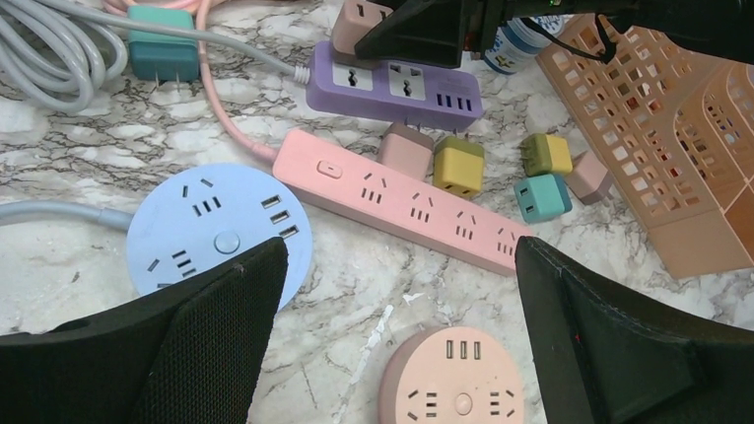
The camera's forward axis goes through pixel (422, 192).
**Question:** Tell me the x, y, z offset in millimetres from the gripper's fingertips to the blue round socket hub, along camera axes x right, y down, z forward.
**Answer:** -121, -10, 125

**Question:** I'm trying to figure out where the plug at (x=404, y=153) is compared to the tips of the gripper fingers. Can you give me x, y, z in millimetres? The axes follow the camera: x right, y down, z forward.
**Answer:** -7, -51, 205

